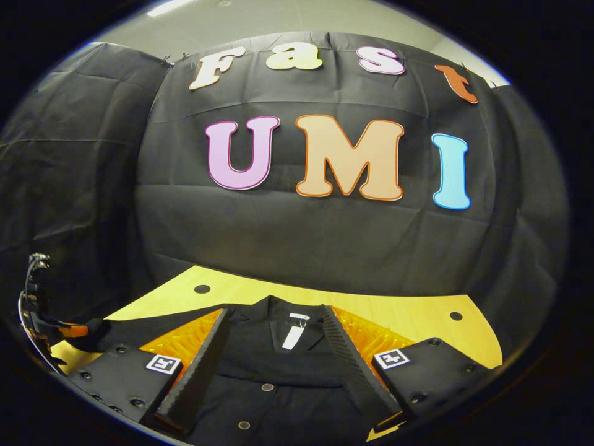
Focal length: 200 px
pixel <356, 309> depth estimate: 53 cm
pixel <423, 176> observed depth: 57 cm
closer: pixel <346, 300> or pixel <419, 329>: pixel <419, 329>
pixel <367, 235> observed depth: 64 cm
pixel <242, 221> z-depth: 72 cm
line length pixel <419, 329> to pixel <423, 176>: 53 cm
